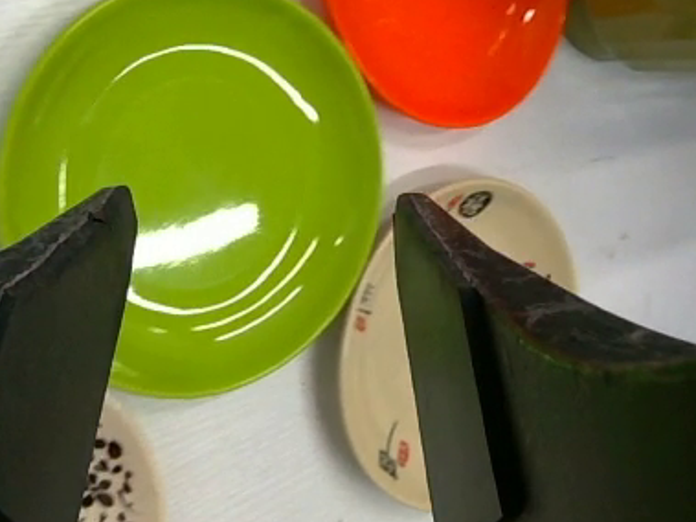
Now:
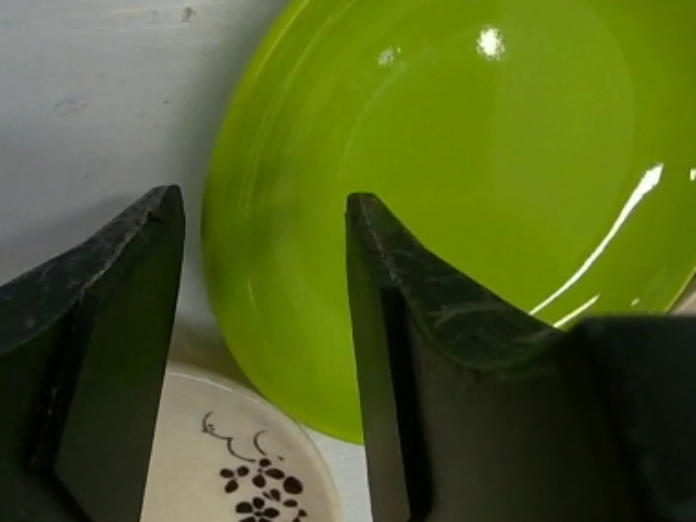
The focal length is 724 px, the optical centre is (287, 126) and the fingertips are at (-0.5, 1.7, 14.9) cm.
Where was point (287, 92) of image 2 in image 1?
[43, 137]
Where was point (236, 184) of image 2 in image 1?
[13, 206]
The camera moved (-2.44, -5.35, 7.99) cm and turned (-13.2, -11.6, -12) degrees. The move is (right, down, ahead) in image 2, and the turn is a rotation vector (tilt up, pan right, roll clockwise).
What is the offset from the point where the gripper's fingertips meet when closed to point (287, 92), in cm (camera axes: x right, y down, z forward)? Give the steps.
In image 1: (43, 137)
Lens distortion: small
Corrected for the turn = (43, 137) rotated by (13.2, 11.6, 12) degrees = (213, -64)
Disparity in y = -64 − 92 = -156 px
Pixels from centre = -64 − 126 = -190 px
Depth = (focal length × move down − pixels from centre × move ahead) ÷ disparity = (724 × (-5.35) − (-190) × 7.99) ÷ (-156) = (-3873.4 − (-1518.1)) ÷ (-156) = -2355.3 ÷ (-156) = 15.1 cm
Right of the camera = (x − centre x) × depth ÷ focal length = (287 − 287) × 15.1 ÷ 724 = 0.0 cm
Down from the camera = (y − centre y) × depth ÷ focal length = (92 − 126) × 15.1 ÷ 724 = -0.7 cm
From the fingertips = (right, down, depth) − fingertips = (0.0, -0.7, 15.1) − (-0.5, 1.7, 14.9) = (0.5, -2.4, 0.2) cm
Between the fingers? no
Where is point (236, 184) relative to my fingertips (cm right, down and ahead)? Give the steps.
In image 1: (13, 206)
Lens distortion: small
Corrected for the turn = (13, 206) rotated by (13.2, 11.6, 12) degrees = (176, -2)
Disparity in y = -2 − 184 = -186 px
Pixels from centre = -2 − 126 = -128 px
Depth = (focal length × move down − pixels from centre × move ahead) ÷ disparity = (724 × (-5.35) − (-128) × 7.99) ÷ (-186) = (-3873.4 − (-1022.72)) ÷ (-186) = -2850.68 ÷ (-186) = 15.3 cm
Right of the camera = (x − centre x) × depth ÷ focal length = (236 − 287) × 15.3 ÷ 724 = -1.1 cm
Down from the camera = (y − centre y) × depth ÷ focal length = (184 − 126) × 15.3 ÷ 724 = 1.2 cm
From the fingertips = (right, down, depth) − fingertips = (-1.1, 1.2, 15.3) − (-0.5, 1.7, 14.9) = (-0.6, -0.5, 0.4) cm
Between the fingers? maybe
